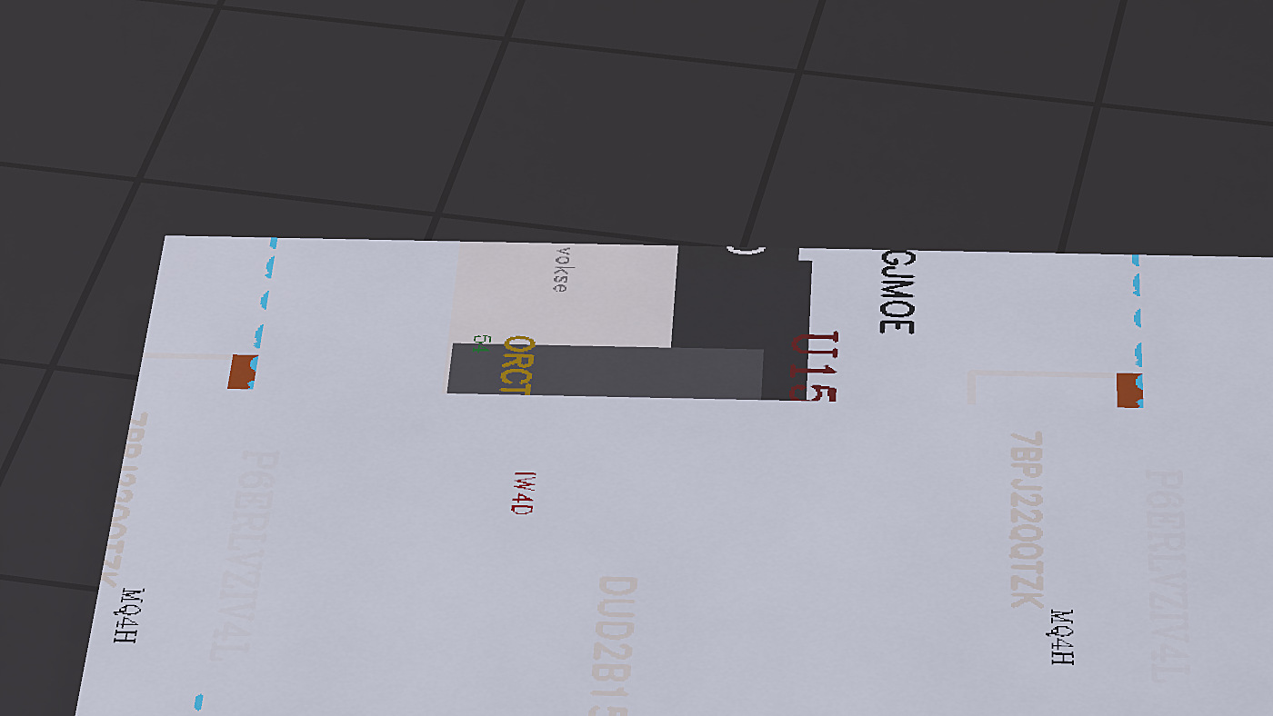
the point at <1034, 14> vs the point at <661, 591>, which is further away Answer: The farther one is the point at <1034, 14>.
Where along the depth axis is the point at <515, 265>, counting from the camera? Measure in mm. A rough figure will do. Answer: The point at <515, 265> sits about 942 millimeters away.
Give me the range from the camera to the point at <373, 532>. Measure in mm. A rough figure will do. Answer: Its depth is about 889 millimeters.
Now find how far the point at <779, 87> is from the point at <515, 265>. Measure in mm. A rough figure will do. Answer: Looks like 82 millimeters.
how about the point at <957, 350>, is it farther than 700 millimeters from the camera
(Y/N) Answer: Y
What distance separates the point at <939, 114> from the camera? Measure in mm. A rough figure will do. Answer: The camera is 995 millimeters from the point at <939, 114>.
